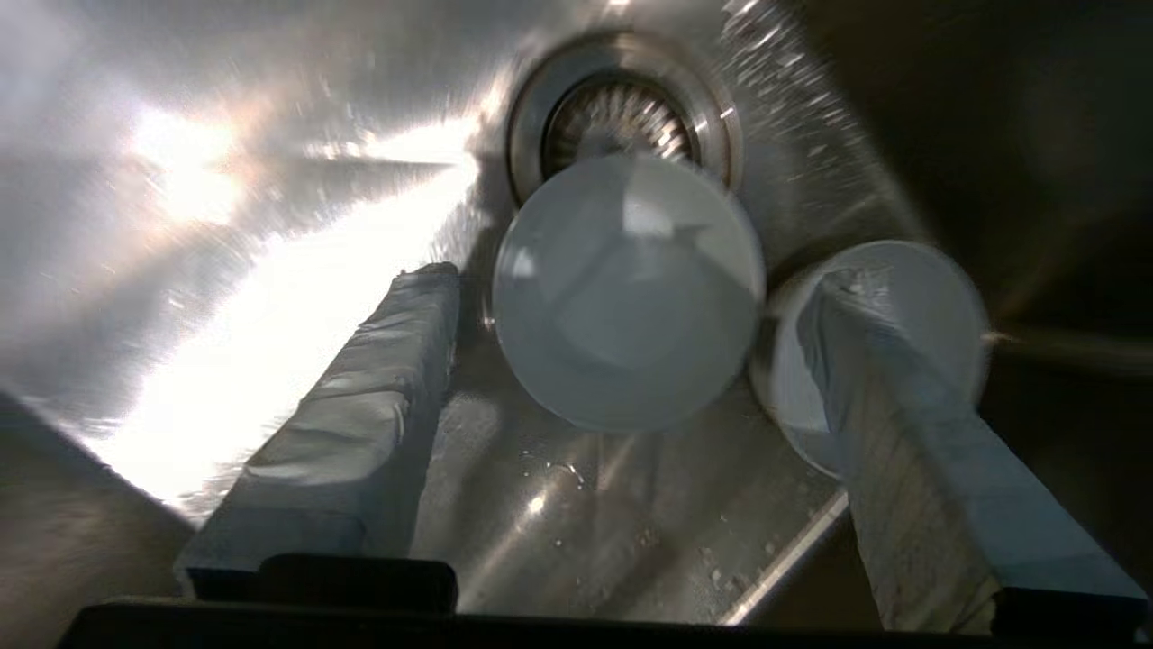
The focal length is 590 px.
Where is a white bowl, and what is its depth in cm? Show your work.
Position in the image: (630, 267)
Edge pixels: (497, 262), (754, 326)
Apparent size = sqrt((754 - 497)^2 + (326 - 262)^2) = 265 px
True size ≈ 12.8 cm
Distance = focal length * true size / apparent size = 590 * 12.8 / 265 = 28.5 cm
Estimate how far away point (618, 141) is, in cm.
28.4
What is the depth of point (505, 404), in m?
0.293
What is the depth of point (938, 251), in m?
0.332
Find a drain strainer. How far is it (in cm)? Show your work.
Position in the image: (614, 97)
Edge pixels: (511, 122), (732, 106)
Apparent size = sqrt((732 - 511)^2 + (122 - 106)^2) = 222 px
True size ≈ 11.1 cm
Distance = focal length * true size / apparent size = 590 * 11.1 / 222 = 29.5 cm
